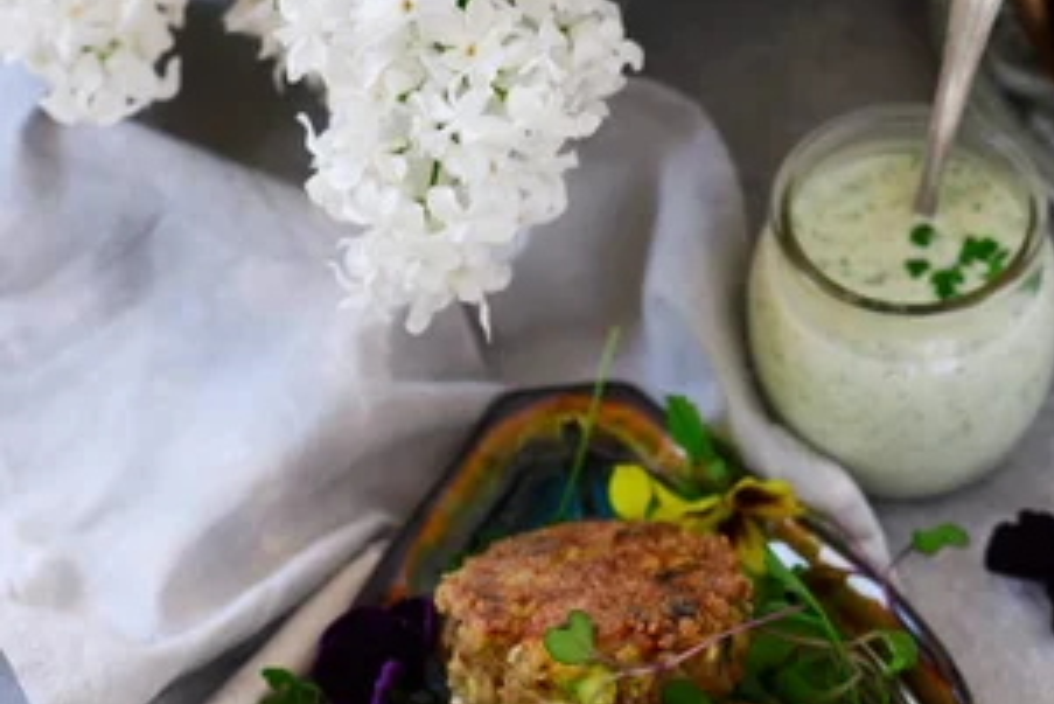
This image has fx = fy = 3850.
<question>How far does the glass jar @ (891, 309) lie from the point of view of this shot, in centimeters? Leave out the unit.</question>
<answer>94.1</answer>
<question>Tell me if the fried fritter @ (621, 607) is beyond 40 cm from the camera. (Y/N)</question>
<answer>Y</answer>
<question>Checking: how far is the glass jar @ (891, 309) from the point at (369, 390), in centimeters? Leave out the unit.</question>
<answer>13.1</answer>
